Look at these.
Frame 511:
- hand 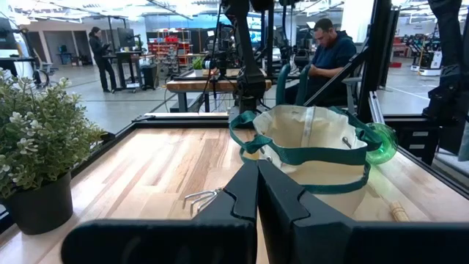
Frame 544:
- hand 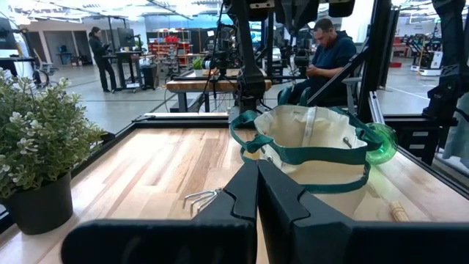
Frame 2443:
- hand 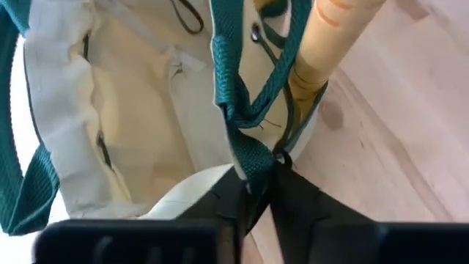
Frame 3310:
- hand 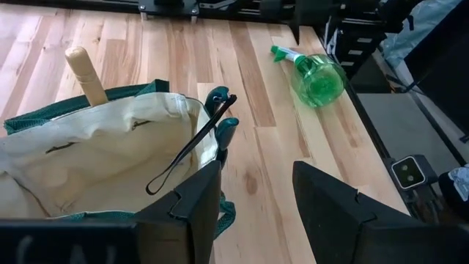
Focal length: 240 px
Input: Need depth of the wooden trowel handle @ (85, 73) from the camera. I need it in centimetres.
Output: 20.1
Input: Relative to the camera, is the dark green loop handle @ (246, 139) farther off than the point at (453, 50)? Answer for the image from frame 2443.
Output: No.
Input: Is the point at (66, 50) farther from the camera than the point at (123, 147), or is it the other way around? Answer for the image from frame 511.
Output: point at (66, 50)
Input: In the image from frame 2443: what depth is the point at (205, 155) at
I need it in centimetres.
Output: 23.4
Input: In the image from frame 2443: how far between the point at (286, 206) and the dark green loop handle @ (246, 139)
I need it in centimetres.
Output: 2.9
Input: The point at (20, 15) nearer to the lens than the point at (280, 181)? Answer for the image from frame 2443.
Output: No.
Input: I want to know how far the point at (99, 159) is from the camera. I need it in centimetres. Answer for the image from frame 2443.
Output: 12.4
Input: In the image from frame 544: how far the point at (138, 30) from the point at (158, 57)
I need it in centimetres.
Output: 61.9
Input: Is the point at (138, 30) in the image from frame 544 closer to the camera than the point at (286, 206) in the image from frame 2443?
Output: No.
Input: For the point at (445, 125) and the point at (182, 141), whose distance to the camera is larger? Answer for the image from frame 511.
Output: point at (445, 125)
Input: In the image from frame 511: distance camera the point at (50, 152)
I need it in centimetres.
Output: 32.4
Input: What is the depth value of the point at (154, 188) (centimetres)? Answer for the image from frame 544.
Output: 45.7
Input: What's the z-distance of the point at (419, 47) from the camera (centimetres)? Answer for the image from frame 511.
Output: 397.8
